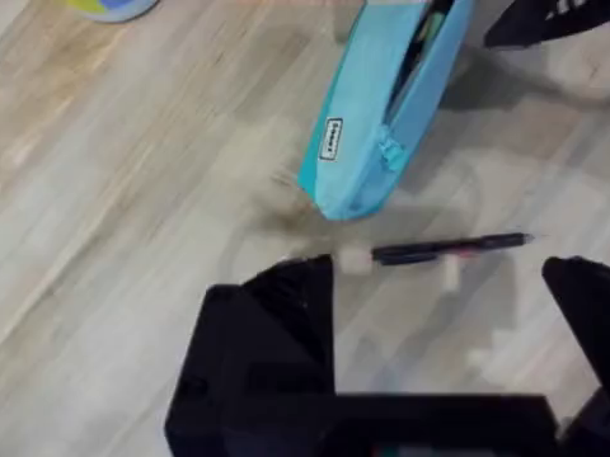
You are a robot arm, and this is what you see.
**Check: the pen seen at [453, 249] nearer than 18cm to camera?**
no

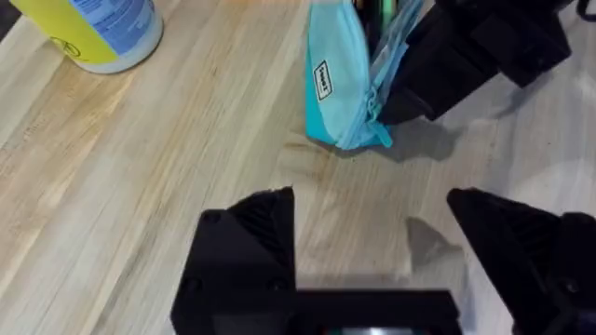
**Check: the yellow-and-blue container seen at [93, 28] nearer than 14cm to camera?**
no

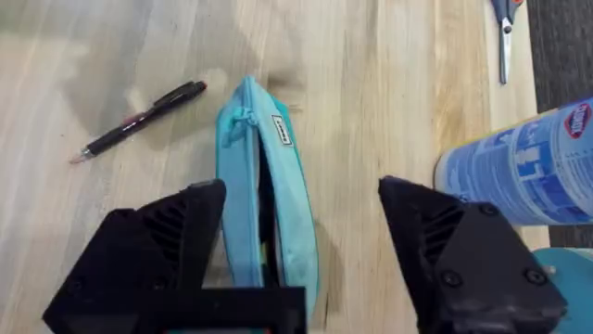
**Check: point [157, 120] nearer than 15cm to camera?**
no

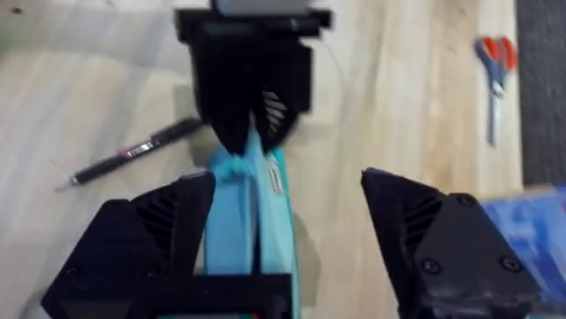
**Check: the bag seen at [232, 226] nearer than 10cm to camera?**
no

